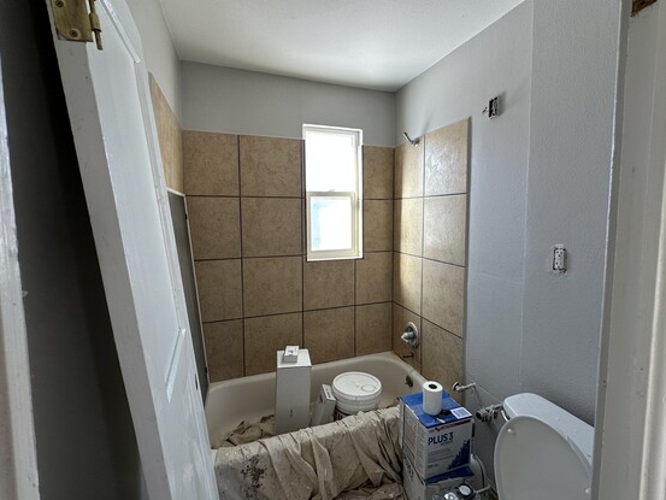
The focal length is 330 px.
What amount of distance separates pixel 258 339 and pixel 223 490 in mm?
920

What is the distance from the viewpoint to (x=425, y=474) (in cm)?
143

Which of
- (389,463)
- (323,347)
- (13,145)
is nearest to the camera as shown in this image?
(13,145)

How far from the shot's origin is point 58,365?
0.57 meters

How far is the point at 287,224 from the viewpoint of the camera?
2.29 meters

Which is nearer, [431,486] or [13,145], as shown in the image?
[13,145]

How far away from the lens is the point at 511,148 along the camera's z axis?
1.42 metres

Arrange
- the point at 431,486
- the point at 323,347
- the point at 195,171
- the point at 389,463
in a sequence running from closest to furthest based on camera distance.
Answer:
the point at 431,486 < the point at 389,463 < the point at 195,171 < the point at 323,347

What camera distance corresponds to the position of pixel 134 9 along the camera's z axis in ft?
3.52

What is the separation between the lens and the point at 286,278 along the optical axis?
7.64ft

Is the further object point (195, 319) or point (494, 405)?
point (195, 319)

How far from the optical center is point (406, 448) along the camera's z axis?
1591mm

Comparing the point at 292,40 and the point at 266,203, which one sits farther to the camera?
the point at 266,203

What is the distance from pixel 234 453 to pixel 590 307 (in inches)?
61.0

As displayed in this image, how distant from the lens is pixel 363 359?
2503mm

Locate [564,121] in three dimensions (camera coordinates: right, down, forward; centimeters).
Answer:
(84, -47, 114)

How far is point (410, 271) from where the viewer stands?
2295mm

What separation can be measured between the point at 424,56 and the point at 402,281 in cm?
145

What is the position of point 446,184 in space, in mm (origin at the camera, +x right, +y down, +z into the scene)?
(660, -379, 1874)

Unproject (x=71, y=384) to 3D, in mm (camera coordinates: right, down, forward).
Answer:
(-441, 227, 604)

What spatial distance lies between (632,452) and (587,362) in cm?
92

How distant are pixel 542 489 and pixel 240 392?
175 centimetres

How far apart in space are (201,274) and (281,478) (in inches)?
47.7
